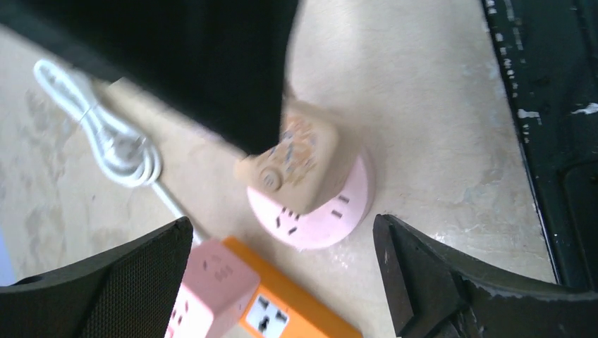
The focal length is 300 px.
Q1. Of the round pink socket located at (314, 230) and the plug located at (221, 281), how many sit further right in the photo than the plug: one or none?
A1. One

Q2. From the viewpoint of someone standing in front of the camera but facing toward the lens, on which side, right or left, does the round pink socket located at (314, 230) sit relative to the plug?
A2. Left

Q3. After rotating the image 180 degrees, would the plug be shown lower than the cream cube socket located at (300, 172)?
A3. No

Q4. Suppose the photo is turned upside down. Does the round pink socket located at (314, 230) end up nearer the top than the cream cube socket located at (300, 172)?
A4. Yes

